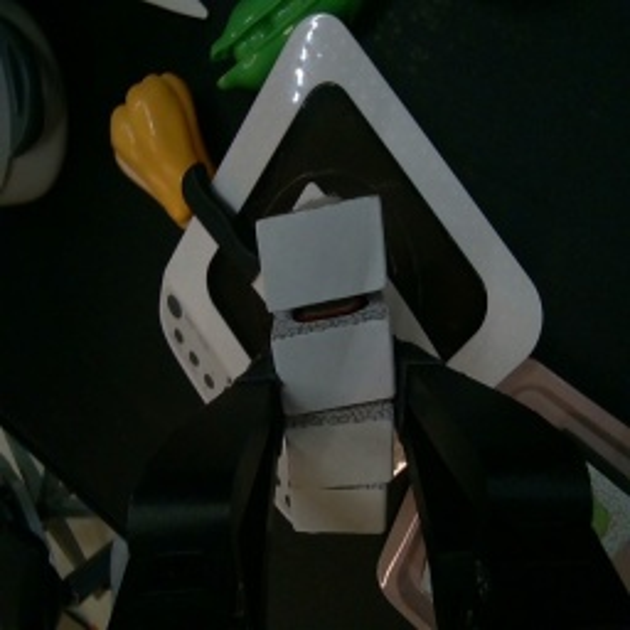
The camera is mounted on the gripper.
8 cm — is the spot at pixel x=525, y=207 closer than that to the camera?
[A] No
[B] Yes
[A]
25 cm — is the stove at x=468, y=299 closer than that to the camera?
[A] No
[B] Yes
[B]
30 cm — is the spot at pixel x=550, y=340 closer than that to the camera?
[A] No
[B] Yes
[B]
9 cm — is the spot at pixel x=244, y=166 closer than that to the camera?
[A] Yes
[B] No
[B]
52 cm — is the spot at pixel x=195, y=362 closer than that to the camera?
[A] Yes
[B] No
[A]
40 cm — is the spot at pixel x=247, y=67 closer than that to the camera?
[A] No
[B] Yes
[B]
